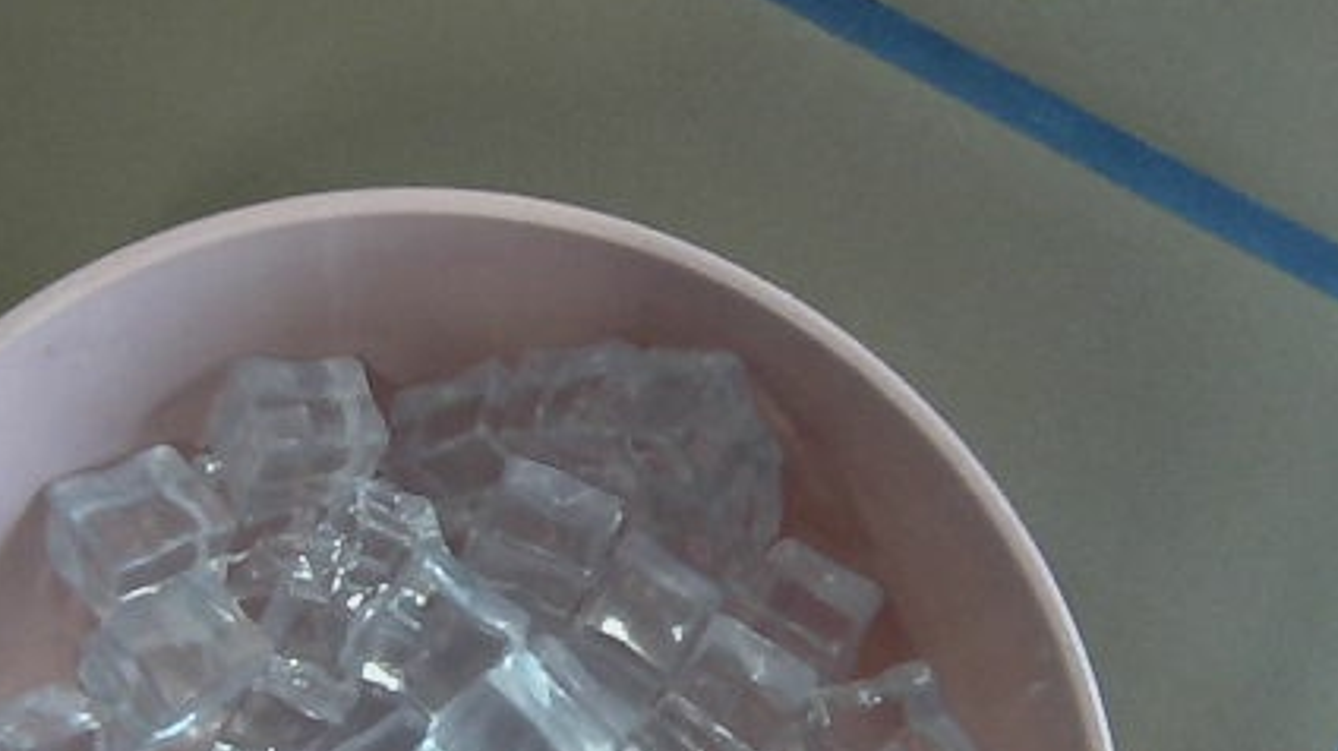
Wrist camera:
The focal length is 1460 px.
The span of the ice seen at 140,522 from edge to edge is 2.9 cm.
